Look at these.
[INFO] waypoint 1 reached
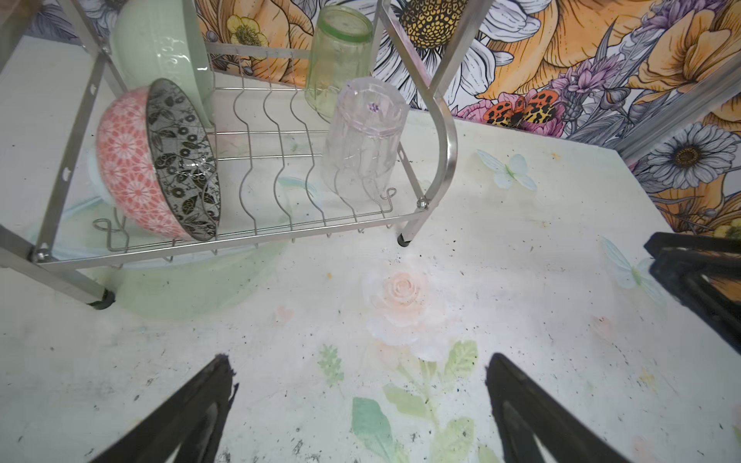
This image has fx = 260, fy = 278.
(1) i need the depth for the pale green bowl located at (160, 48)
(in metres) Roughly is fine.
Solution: 0.21 m
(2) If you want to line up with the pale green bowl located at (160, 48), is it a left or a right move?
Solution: left
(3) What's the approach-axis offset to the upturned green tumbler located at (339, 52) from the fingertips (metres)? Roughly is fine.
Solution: 0.27 m
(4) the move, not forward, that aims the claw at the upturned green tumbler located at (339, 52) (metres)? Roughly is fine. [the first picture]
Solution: 0.02 m left, 0.12 m up
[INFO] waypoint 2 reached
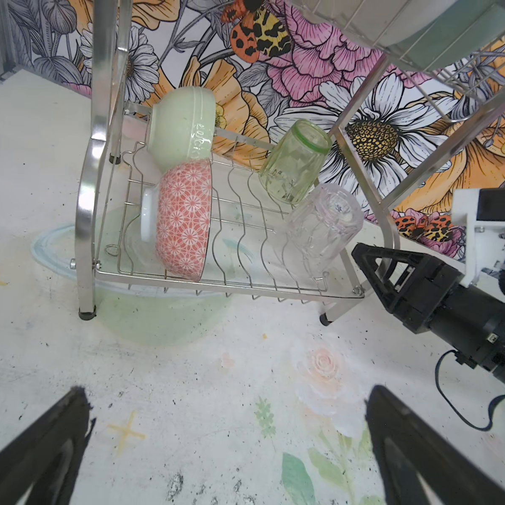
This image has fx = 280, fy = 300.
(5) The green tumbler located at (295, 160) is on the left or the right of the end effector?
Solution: right
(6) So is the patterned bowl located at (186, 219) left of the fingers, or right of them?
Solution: left
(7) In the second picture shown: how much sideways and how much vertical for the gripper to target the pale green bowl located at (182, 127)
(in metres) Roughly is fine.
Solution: 0.04 m left, 0.06 m up
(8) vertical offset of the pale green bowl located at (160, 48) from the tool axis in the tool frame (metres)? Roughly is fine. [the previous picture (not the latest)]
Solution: 0.11 m up
